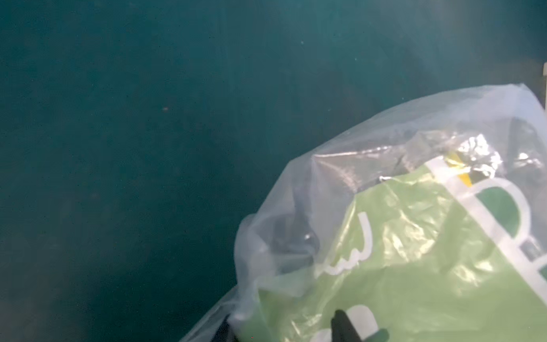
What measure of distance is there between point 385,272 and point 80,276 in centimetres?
11.4

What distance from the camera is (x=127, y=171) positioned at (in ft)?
0.317

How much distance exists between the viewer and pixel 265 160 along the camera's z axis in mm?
119

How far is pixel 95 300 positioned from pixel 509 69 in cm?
32.6

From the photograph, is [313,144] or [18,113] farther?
[313,144]

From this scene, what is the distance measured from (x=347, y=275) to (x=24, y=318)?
0.352 feet

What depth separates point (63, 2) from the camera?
0.292 ft

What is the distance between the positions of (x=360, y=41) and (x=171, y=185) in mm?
122

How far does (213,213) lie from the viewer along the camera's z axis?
10.9 cm

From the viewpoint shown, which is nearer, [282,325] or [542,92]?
[282,325]

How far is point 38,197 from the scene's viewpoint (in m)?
0.087

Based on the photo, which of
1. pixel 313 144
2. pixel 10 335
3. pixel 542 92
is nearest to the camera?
pixel 10 335

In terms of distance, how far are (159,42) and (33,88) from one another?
0.041m

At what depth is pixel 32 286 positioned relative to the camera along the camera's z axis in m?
0.086

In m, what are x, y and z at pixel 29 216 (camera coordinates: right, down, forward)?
(-0.073, 0.012, 0.086)

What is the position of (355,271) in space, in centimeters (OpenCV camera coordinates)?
(3.5, 3.9, 11.3)

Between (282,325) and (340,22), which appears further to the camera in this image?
(340,22)

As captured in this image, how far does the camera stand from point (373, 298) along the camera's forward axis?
0.377ft

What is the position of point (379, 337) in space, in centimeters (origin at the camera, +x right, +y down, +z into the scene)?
(4.5, 6.5, 11.3)

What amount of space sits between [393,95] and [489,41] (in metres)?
0.139

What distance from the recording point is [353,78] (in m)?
0.142

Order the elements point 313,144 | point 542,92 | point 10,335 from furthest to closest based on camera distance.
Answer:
point 542,92 → point 313,144 → point 10,335

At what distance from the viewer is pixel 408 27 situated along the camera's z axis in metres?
0.163
